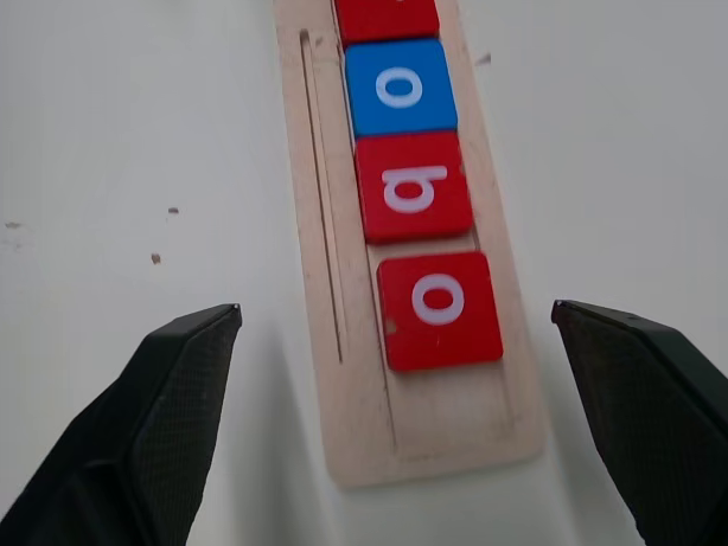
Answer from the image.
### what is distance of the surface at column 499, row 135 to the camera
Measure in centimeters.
15.6 cm

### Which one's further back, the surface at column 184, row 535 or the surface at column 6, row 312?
the surface at column 6, row 312

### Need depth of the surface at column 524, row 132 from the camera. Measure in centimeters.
15.8 cm

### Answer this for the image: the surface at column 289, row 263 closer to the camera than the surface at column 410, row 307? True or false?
false

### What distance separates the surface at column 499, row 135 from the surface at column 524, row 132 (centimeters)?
0.9 cm

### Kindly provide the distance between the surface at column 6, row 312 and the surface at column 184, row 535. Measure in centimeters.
11.0 cm

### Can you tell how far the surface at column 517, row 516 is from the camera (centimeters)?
12.6 cm

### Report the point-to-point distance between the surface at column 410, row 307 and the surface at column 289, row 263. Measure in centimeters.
4.2 cm

